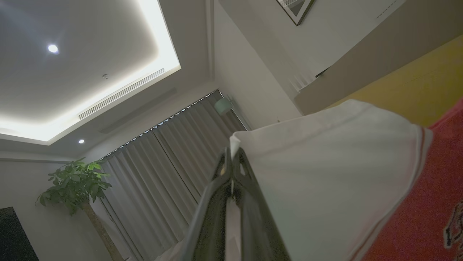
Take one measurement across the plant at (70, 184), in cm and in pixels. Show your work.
Real size ≈ 63.1 cm
Edge pixels: (61, 167), (83, 207)
Size in the image = √((83 − 61)² + (207 − 167)²) = 46 px
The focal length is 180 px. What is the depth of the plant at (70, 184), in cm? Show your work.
Depth = focal length × real size ÷ size in the image = 180 × 63.1 ÷ 46 = 246.9 cm
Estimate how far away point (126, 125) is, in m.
3.250
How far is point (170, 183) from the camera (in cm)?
323.0
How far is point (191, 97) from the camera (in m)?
3.487
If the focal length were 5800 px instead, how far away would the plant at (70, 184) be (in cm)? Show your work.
Depth = focal length × real size ÷ size in the image = 5800 × 63.1 ÷ 46 = 7956.1 cm
